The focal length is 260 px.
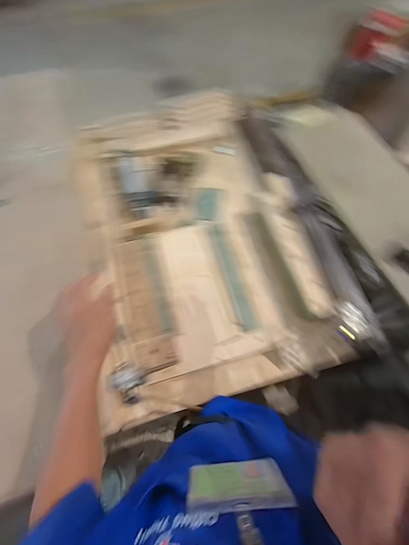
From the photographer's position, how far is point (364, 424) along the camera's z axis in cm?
126.5

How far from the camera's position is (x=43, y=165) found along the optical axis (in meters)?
0.72

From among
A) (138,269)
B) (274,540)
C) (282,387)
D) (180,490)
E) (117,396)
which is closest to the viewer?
(274,540)

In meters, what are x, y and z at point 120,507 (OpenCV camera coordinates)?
(-0.088, 0.247, 0.268)

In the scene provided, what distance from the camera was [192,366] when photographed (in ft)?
2.17

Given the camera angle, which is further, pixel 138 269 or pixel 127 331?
pixel 138 269

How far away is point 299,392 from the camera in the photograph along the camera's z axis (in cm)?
134.0

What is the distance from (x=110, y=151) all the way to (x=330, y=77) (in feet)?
5.31

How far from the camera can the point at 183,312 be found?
0.73m

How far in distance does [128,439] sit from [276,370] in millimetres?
1066

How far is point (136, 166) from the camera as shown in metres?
0.86

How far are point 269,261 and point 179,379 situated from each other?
1.355ft

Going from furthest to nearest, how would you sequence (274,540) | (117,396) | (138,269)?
(138,269), (117,396), (274,540)

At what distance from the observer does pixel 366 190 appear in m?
0.74

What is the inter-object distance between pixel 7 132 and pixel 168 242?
0.66m

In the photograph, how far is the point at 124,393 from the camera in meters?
0.57

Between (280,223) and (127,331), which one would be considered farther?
(280,223)

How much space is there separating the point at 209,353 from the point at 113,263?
13.84 inches

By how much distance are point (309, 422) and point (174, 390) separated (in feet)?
3.36

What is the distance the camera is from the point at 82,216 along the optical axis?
2.556 ft

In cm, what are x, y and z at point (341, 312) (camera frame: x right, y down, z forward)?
(33.4, 9.8, 61.9)

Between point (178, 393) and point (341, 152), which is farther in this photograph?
point (341, 152)

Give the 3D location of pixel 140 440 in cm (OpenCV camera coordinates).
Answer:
(-33.4, 87.6, 132.5)
